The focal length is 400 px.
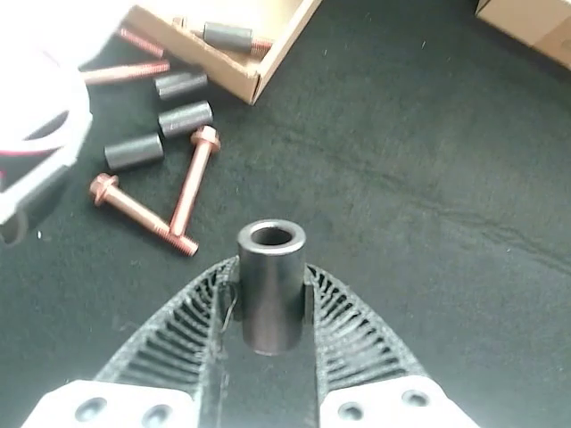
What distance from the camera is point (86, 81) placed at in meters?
0.297

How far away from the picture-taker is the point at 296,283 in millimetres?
121

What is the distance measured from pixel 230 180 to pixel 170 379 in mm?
228

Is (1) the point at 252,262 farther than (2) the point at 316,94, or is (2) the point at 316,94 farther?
(2) the point at 316,94

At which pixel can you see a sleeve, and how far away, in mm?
[272, 299], 119 mm

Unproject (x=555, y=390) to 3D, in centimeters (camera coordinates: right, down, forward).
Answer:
(21.1, 14.0, 31.1)

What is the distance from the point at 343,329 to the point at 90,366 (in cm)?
21.4

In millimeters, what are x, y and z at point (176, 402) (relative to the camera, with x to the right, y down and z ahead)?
(-19, 35, 74)

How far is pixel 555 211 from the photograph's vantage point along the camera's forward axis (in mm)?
362

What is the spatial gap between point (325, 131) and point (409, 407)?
28.0 cm

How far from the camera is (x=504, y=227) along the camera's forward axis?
34.6 centimetres

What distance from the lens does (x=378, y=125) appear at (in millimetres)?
349

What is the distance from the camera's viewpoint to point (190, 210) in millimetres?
290

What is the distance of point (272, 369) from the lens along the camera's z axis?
27.4cm

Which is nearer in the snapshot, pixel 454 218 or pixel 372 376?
pixel 372 376

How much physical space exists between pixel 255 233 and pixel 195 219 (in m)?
0.174

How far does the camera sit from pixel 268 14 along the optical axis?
1.152ft

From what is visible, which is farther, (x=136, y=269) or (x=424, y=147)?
(x=424, y=147)
